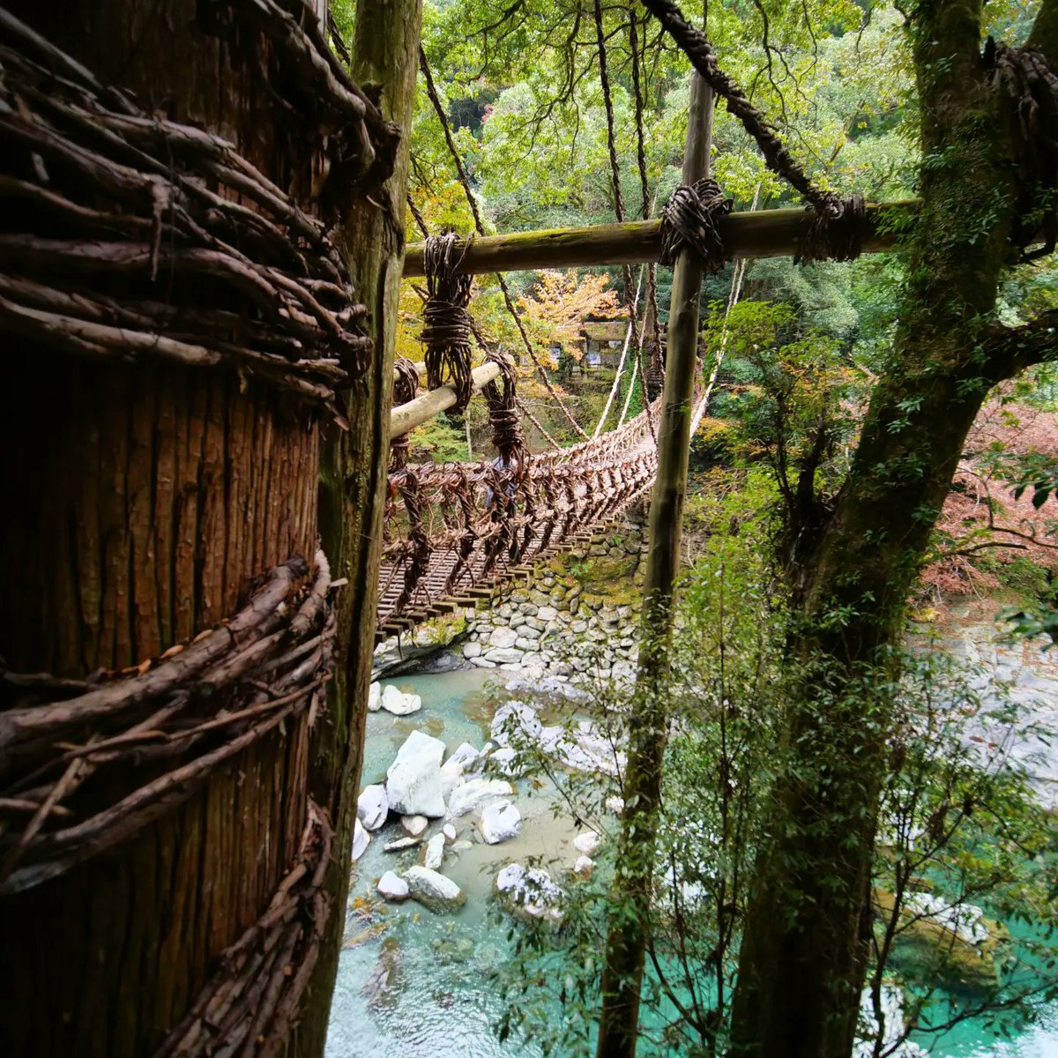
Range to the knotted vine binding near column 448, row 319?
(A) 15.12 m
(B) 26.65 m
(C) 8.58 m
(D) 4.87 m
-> D
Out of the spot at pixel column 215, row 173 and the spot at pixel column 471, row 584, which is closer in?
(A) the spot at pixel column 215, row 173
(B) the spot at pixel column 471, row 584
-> A
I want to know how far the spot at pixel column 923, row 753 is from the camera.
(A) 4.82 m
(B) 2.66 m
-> A
